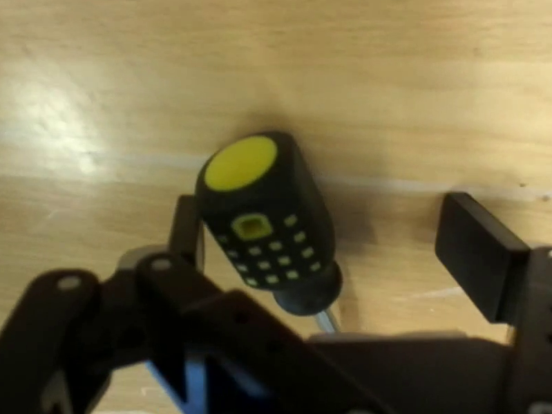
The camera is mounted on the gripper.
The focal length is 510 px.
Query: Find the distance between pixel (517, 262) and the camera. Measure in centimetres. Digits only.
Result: 12.8
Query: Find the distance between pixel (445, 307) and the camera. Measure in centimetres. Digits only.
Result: 19.0
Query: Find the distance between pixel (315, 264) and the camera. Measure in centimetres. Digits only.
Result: 15.1
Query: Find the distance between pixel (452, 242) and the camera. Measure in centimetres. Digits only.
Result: 15.7
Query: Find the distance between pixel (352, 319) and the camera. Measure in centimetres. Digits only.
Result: 19.9
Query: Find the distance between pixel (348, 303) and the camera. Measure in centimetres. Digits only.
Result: 19.4
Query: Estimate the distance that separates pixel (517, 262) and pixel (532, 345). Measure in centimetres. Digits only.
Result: 4.8
